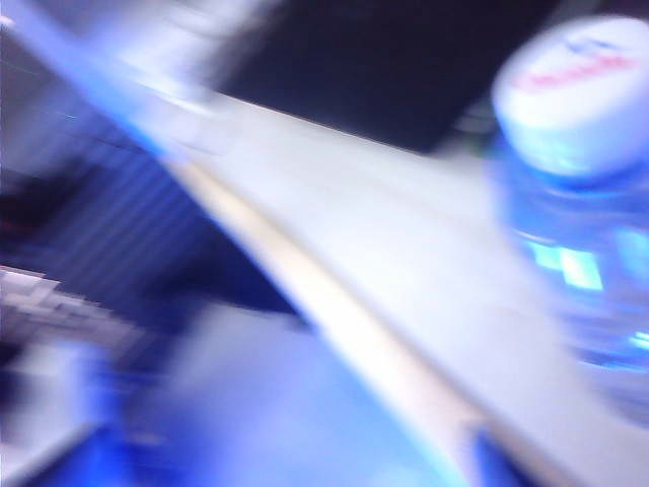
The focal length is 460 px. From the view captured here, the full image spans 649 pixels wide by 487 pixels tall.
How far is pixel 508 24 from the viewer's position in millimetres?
265

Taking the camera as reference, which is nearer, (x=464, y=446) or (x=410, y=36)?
(x=464, y=446)

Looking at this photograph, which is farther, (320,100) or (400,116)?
(320,100)

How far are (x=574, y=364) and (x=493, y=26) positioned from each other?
192 mm

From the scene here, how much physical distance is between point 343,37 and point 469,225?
18.6 cm

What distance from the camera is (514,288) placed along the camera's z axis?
26.2cm

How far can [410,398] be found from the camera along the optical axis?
0.27 metres

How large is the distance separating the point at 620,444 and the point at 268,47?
1.342ft

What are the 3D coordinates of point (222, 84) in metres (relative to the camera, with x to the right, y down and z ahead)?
(-0.106, -0.155, 0.456)

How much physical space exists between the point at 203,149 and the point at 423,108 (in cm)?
33.9

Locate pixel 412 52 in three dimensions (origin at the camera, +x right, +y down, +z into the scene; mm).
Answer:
(53, -124, 302)

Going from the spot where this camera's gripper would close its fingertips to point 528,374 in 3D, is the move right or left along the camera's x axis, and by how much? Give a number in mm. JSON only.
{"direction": "right", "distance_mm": 110}

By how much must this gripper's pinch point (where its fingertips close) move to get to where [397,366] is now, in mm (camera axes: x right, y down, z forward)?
(50, 40, 190)

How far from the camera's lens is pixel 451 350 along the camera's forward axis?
0.877 feet

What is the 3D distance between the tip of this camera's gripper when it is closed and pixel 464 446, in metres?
0.18

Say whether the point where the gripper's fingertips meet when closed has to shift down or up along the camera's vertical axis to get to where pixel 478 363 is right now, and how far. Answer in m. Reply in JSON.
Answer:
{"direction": "down", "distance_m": 0.030}

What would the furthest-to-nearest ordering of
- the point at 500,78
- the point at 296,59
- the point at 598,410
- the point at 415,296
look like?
the point at 296,59 > the point at 415,296 > the point at 500,78 > the point at 598,410

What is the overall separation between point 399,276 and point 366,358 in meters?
0.06

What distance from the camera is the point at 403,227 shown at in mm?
319

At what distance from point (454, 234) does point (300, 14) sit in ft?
0.91

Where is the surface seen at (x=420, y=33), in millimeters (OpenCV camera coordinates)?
(60, -139, 309)

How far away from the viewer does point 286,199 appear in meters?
0.40

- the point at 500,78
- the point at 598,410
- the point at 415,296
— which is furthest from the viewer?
the point at 415,296

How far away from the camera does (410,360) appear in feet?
0.93

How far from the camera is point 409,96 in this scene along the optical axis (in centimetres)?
28.1

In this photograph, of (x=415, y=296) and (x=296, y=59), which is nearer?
(x=415, y=296)

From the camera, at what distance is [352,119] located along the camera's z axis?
0.30m
